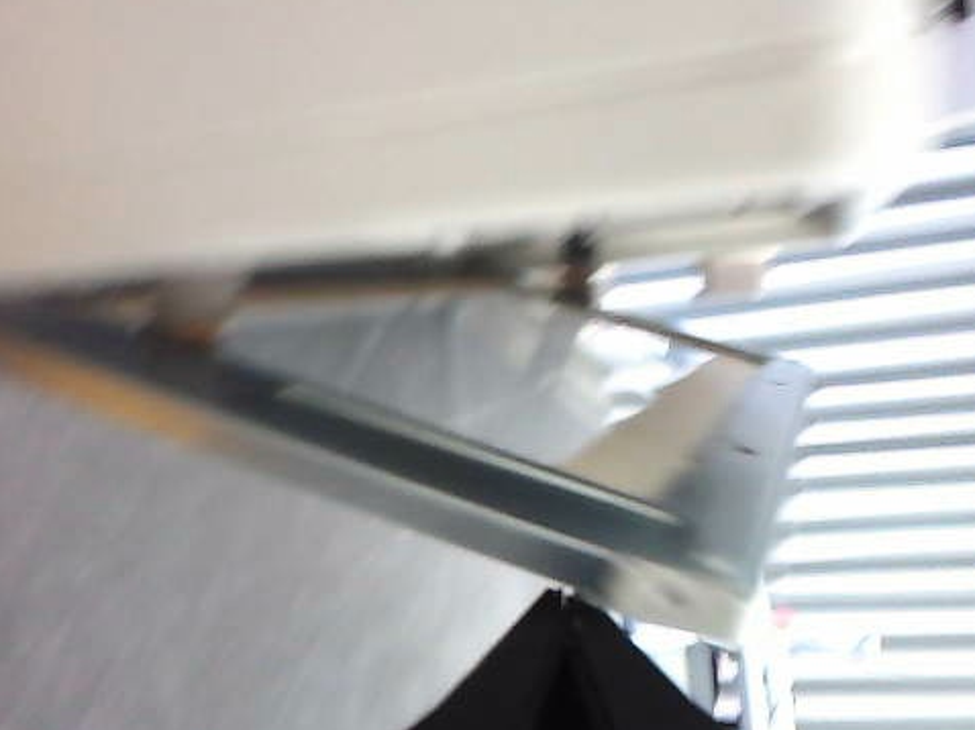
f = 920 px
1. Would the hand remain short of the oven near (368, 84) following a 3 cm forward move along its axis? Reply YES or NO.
NO
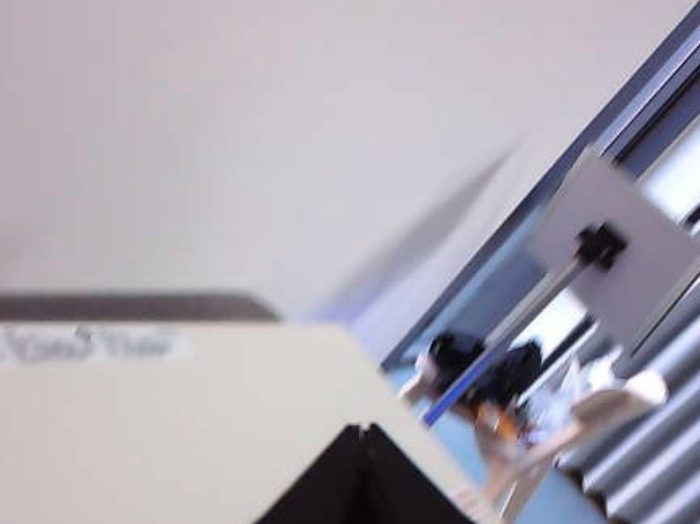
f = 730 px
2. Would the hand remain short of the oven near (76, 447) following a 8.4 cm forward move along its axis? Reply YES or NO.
YES
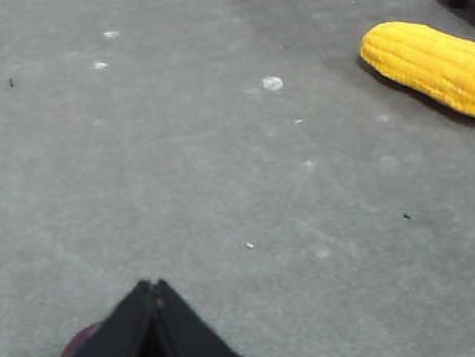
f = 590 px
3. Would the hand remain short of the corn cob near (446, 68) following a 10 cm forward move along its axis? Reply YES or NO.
YES
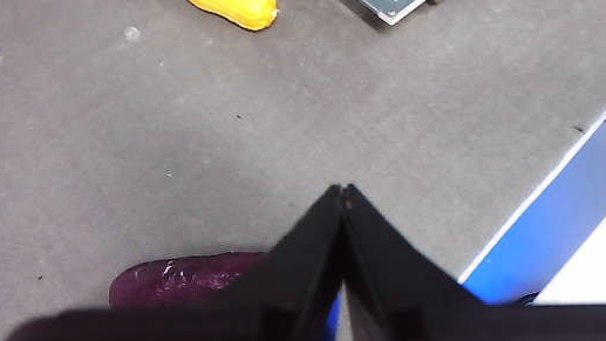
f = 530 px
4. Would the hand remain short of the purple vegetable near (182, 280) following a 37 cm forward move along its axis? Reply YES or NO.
NO
